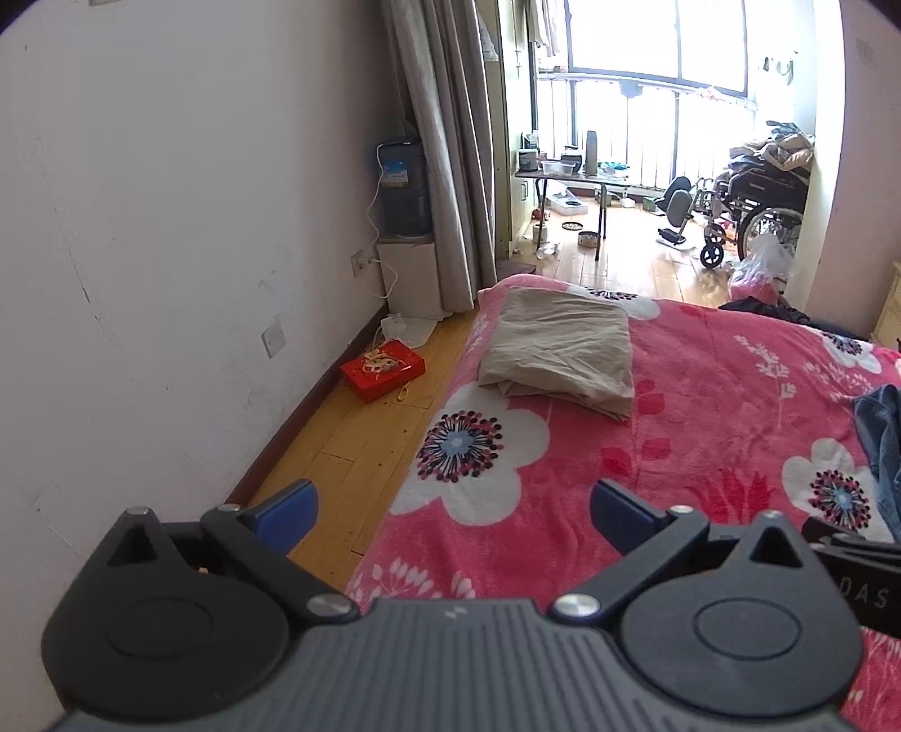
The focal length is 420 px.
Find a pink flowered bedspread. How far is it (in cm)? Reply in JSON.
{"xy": [743, 418], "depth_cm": 54.5}
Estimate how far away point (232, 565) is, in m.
0.073
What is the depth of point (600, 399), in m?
0.575
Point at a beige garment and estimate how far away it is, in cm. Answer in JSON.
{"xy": [558, 344], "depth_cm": 65.7}
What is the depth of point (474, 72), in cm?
126.1
